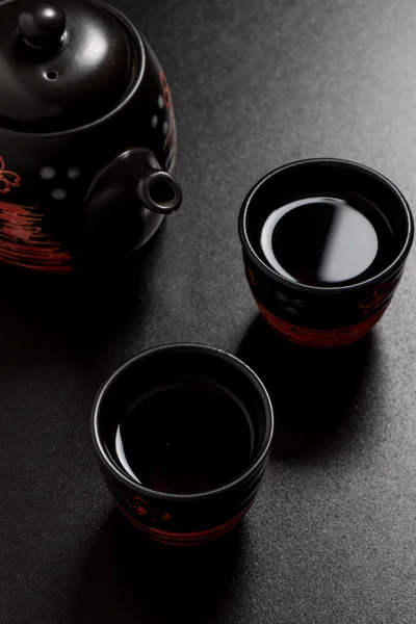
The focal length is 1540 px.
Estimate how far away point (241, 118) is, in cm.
75.3
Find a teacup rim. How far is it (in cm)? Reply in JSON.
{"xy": [169, 494], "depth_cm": 54.3}
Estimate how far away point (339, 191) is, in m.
0.658
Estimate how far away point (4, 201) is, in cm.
63.0
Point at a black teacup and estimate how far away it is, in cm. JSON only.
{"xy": [182, 440], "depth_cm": 59.6}
